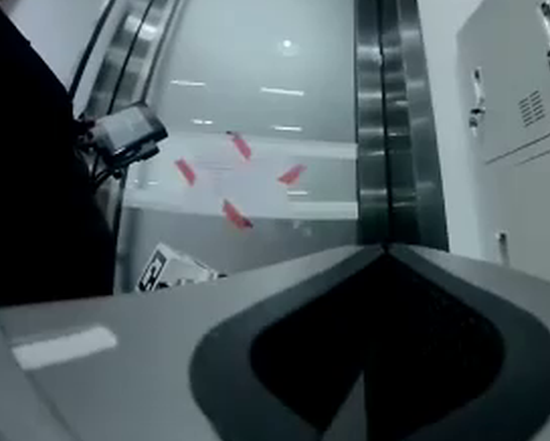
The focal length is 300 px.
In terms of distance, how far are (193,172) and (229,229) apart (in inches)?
7.61

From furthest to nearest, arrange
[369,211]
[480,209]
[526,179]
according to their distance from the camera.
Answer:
1. [369,211]
2. [480,209]
3. [526,179]

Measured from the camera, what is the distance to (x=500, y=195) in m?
0.58

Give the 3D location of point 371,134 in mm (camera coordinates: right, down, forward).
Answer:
(289, -258, 902)

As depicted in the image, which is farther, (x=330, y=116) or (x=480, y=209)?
(x=330, y=116)

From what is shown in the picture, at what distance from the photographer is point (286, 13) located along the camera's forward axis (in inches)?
38.53

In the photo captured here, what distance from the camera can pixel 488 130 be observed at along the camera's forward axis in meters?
0.59

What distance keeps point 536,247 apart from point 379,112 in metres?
0.63

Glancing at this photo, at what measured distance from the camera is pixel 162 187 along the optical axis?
944 millimetres

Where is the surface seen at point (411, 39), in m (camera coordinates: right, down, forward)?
(0.370, -0.509, 0.710)

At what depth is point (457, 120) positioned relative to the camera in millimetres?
714

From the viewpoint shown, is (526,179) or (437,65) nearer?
(526,179)

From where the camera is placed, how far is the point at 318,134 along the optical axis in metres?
0.93

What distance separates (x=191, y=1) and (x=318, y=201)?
0.88m

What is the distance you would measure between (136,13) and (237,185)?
2.474 ft

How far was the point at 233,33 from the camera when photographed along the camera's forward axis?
0.98 metres

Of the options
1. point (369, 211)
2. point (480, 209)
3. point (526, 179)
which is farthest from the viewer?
point (369, 211)

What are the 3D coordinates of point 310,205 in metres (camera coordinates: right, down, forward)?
(0.099, -0.041, 0.912)

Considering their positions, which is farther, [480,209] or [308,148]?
[308,148]

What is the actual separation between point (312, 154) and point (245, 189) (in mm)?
218

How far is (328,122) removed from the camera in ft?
3.06

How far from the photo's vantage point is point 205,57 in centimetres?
97.7

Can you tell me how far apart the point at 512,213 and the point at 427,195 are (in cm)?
20.5
